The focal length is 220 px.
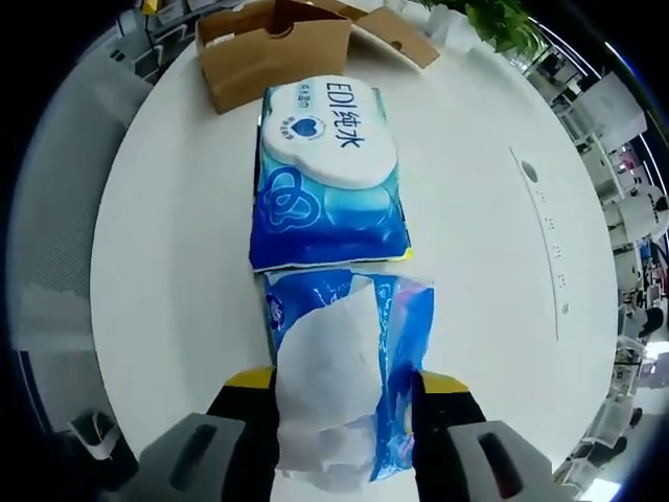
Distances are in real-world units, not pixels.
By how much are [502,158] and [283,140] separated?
0.287 meters

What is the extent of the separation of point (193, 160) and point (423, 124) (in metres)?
0.247

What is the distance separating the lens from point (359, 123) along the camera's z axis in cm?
10.7

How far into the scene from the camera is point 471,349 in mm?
166

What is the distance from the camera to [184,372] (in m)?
0.127

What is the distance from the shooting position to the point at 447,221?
0.596 feet

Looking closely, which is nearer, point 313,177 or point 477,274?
point 313,177

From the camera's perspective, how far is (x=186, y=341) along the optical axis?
13.3 centimetres

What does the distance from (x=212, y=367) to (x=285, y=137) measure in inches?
6.42

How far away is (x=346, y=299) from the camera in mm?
79

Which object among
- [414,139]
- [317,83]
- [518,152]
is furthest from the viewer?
[518,152]

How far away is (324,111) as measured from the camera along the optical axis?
0.106 meters

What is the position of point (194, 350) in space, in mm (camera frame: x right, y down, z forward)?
(-116, 62, 133)

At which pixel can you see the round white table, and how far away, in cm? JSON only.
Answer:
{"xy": [178, 261], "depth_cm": 14.1}

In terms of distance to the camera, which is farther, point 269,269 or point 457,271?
point 457,271

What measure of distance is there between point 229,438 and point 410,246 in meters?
0.166

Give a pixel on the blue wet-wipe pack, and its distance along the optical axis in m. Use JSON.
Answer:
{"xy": [327, 173], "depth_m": 0.098}

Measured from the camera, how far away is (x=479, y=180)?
0.199 metres

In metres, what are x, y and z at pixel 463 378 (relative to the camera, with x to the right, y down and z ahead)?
(0.105, 0.097, 0.161)
